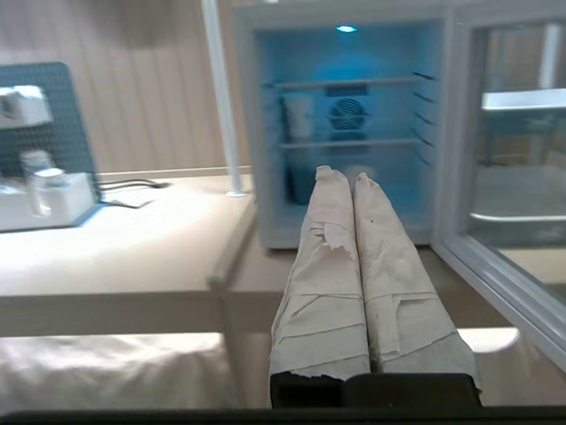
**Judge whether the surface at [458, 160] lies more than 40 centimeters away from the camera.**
Yep.

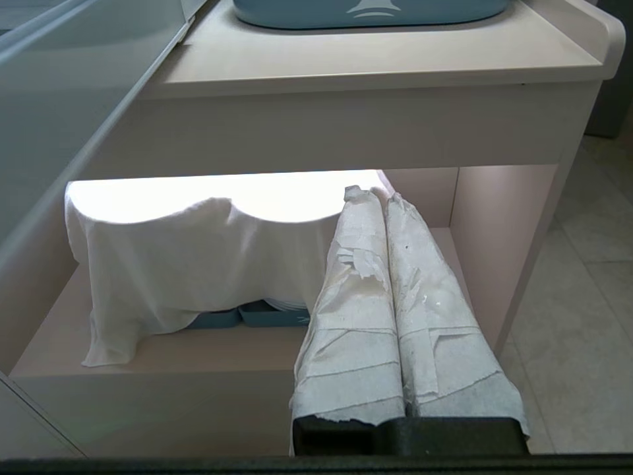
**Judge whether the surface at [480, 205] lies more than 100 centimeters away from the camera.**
Nope.

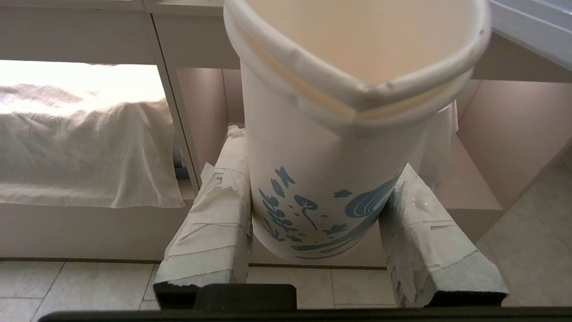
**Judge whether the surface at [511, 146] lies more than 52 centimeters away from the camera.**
Yep.

